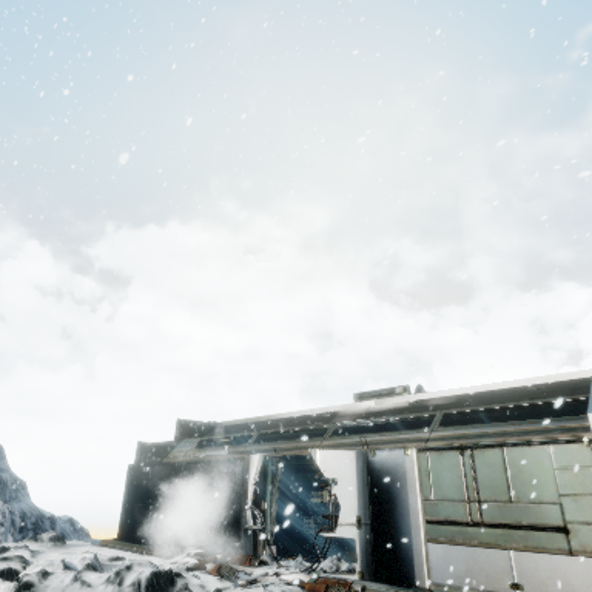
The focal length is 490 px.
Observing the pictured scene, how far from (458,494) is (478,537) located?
81 cm

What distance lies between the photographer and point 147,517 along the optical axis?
767 inches

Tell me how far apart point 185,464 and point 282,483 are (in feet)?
30.8

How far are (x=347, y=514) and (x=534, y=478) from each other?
4513 mm

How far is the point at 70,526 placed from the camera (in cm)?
2462

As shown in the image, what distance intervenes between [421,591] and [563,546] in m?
3.05

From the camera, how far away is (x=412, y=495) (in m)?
11.8

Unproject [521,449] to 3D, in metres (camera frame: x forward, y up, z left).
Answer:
(10.16, -2.94, -4.38)

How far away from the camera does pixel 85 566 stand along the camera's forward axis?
13.2 meters

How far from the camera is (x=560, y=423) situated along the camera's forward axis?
406 inches

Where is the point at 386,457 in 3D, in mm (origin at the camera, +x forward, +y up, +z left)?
(12575, -3850, -2157)

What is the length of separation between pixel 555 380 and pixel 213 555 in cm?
1069

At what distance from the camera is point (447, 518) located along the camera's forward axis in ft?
35.9

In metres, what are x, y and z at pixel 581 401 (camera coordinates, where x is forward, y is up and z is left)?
(11.30, -2.26, -6.22)

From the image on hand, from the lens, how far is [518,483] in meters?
10.1

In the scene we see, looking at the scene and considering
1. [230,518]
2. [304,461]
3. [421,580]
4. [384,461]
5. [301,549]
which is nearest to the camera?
[421,580]

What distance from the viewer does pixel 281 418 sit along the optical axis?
19.7 meters

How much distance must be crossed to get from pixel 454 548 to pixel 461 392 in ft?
16.1

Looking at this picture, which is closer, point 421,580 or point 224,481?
point 421,580

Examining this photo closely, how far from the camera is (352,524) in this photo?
40.7ft

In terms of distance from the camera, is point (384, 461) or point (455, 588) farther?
point (384, 461)

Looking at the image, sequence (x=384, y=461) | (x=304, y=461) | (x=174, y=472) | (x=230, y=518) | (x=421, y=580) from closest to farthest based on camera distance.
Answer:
(x=421, y=580)
(x=384, y=461)
(x=230, y=518)
(x=174, y=472)
(x=304, y=461)

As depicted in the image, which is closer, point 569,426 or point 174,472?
point 569,426
